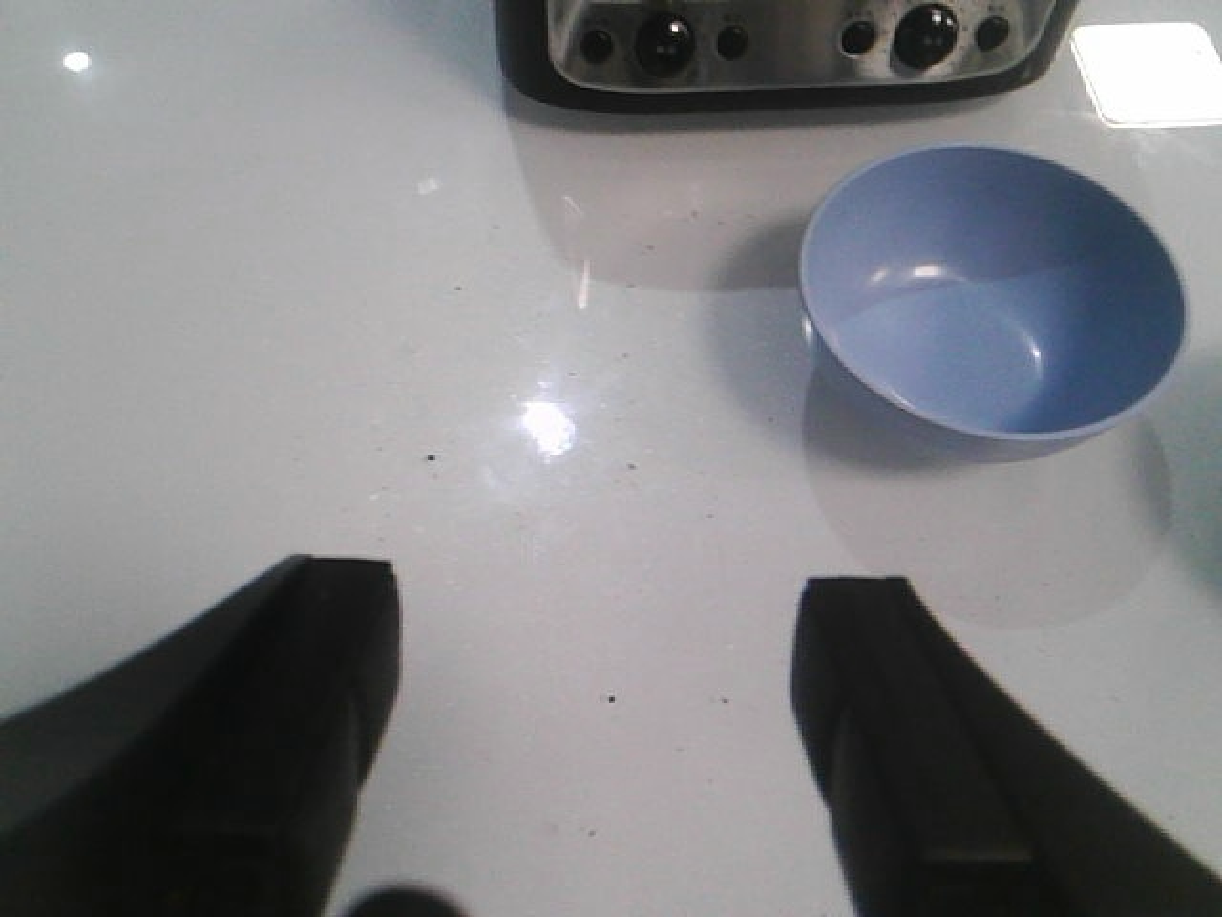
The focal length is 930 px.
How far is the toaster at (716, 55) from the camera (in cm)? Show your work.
Actual span ≈ 25.3 cm
Edges: (501, 55), (1053, 55)
Apparent span = 1053 - 501 = 552 px
Distance from the camera = focal length · actual span / apparent span = 930 · 25.3 / 552 = 42.6 cm
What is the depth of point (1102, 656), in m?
0.32
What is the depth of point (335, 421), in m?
0.37
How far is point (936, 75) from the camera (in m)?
0.43
